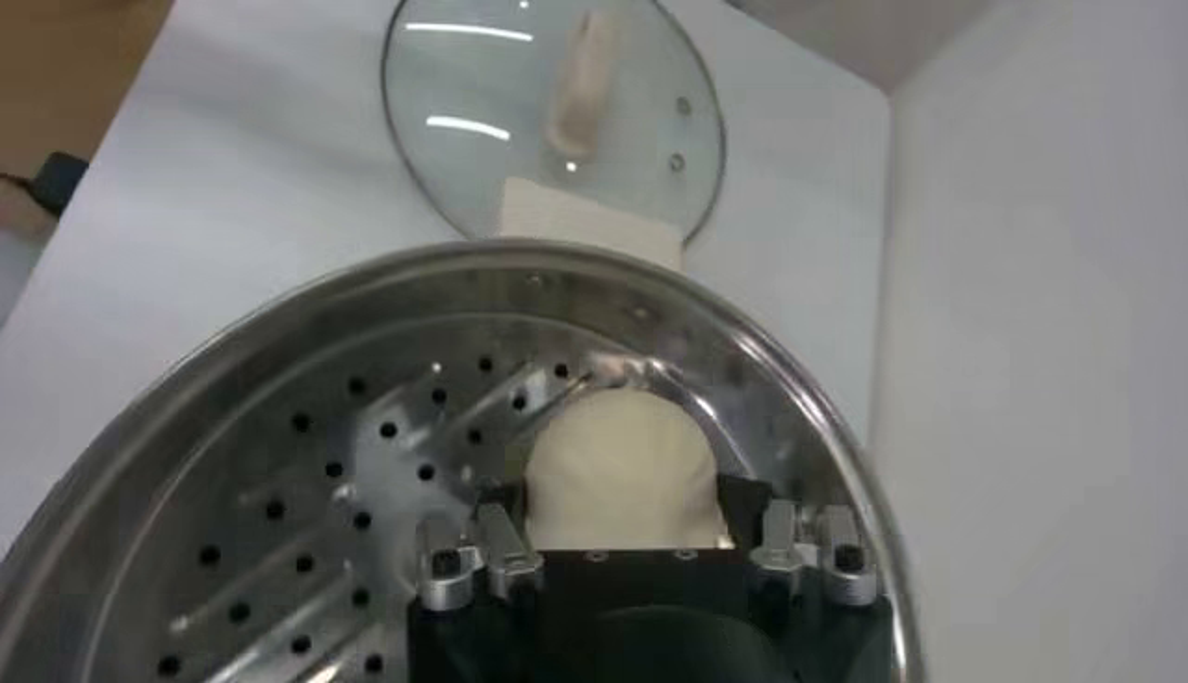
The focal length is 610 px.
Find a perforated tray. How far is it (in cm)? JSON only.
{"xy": [279, 537], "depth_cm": 22.7}
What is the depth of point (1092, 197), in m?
0.429
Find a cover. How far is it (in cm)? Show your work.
Position in the image: (550, 103)
Opposite edges: (388, 123), (723, 123)
Size in pixels = 723 - 388 = 335 px
Physical size ≈ 28.2 cm
Distance from the camera = focal length * physical size / size in pixels = 610 * 28.2 / 335 = 51.3 cm
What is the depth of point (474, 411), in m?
0.264
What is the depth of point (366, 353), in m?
0.253
